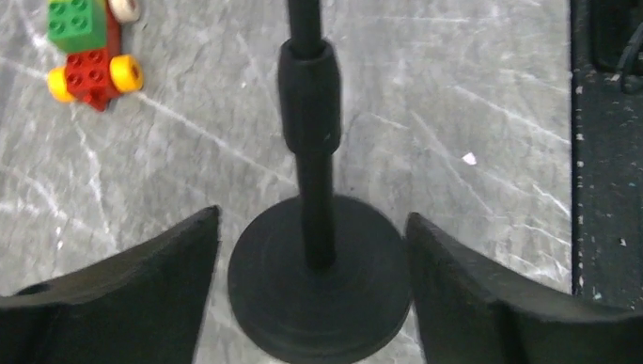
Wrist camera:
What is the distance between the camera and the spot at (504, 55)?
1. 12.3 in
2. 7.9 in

1.

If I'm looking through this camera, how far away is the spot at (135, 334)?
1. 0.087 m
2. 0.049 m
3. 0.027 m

1.

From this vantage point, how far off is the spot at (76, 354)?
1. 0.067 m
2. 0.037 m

1.

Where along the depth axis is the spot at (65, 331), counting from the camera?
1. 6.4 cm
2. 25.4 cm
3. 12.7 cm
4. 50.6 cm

1.

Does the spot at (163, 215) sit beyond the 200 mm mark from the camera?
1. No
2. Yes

2.

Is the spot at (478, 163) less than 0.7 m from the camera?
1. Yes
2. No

1.

